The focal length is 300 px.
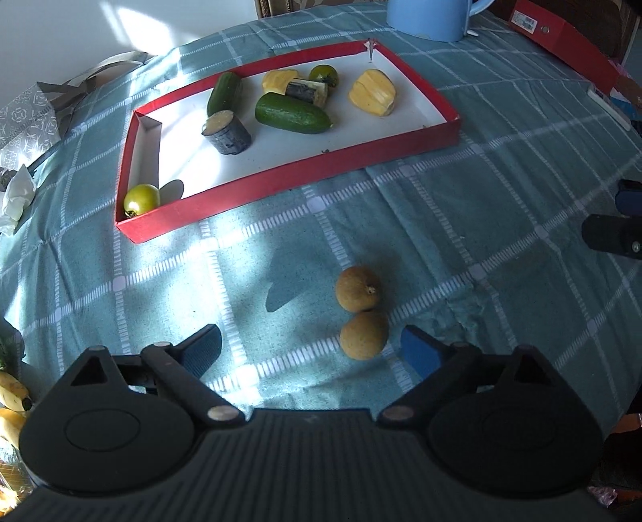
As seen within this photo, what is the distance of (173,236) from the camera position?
0.767 ft

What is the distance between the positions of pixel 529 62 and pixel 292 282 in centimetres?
60.5

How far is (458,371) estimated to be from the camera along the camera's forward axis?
7.5cm

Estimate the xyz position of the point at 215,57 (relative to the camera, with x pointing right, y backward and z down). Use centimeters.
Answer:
(-15.3, -38.9, -31.7)

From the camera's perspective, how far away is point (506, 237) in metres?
0.212

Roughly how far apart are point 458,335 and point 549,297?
96 millimetres

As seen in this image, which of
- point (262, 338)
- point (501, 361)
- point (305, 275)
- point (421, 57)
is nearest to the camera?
point (501, 361)

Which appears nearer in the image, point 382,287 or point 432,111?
point 382,287

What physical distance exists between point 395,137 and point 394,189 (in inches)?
1.71

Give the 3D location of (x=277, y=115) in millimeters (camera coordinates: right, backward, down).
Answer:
(-31, -255, -129)

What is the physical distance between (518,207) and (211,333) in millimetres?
266

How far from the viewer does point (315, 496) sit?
3.8 cm

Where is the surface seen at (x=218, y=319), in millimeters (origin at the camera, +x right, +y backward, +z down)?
(-64, -198, 45)

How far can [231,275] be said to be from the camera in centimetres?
21.5

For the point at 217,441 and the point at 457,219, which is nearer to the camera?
the point at 217,441

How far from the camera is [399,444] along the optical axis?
5.1cm

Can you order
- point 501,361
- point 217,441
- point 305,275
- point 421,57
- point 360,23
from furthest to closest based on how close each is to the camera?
point 360,23
point 421,57
point 305,275
point 501,361
point 217,441

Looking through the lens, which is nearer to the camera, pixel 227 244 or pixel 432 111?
pixel 227 244

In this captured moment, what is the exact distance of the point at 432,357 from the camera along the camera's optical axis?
4.05 inches

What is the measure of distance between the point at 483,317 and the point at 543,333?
2.36 inches

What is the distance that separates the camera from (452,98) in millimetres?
297

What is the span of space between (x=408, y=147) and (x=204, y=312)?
0.695ft

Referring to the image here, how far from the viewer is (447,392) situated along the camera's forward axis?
67mm
